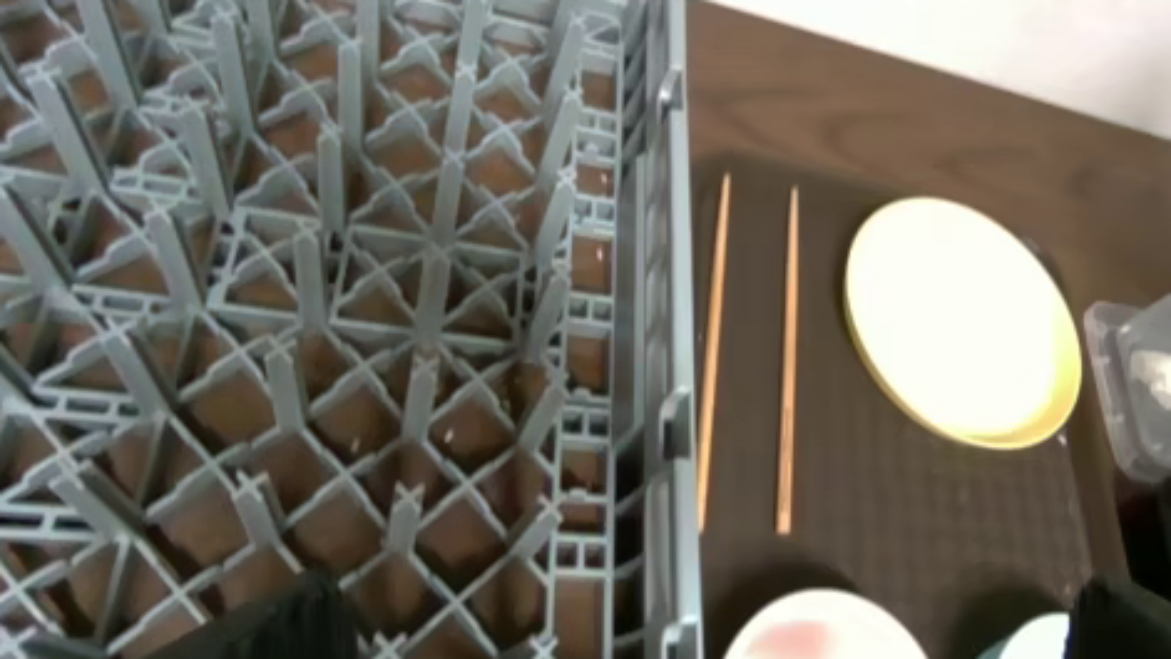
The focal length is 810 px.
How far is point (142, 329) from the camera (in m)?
0.359
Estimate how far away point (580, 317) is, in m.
0.445
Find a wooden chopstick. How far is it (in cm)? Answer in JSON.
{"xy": [719, 259], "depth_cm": 50.6}
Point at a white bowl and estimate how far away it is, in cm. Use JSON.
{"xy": [824, 642], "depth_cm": 40.0}
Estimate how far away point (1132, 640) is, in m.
0.082
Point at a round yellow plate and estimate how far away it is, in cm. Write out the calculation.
Location: (960, 329)
Opposite edges: (862, 226), (1060, 425)
Size in the image = √((1060 - 862)² + (425 - 226)²) = 281 px
Physical size ≈ 18.6 cm
Depth = focal length · physical size / size in the image = 810 · 18.6 / 281 = 53.6 cm
